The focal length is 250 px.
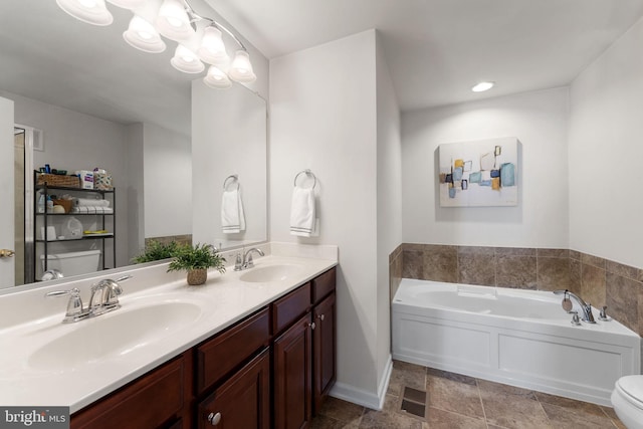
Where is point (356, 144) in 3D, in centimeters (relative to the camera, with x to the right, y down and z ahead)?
(23, -47, 170)

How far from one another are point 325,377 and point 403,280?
161 cm

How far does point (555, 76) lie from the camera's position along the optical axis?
7.29 ft

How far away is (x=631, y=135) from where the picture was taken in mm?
1665

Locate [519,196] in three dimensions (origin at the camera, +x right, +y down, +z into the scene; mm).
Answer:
(1982, -181, 2527)

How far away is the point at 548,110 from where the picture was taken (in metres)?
2.44

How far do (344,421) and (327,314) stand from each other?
64cm

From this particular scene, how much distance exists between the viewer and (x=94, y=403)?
529 millimetres

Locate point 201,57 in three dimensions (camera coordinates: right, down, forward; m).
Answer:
(-0.68, -0.88, 1.43)

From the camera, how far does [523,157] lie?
8.27 feet

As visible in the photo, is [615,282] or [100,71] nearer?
[100,71]

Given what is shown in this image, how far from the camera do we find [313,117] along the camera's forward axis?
1.83 meters

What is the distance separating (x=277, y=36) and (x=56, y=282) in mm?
1809

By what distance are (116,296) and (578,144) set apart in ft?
11.3

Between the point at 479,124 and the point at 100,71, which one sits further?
the point at 479,124

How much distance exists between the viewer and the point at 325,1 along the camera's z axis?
1439 mm

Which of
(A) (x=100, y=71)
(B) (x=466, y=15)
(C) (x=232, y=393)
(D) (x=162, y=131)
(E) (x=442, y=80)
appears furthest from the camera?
(E) (x=442, y=80)

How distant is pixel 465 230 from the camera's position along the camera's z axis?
8.89 feet

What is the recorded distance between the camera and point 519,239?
2.53m

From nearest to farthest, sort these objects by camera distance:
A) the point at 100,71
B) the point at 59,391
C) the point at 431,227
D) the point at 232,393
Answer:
the point at 59,391, the point at 232,393, the point at 100,71, the point at 431,227

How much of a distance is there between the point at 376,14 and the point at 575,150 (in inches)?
86.0

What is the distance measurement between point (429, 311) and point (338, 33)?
224 centimetres

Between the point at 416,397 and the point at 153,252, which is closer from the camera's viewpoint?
the point at 153,252
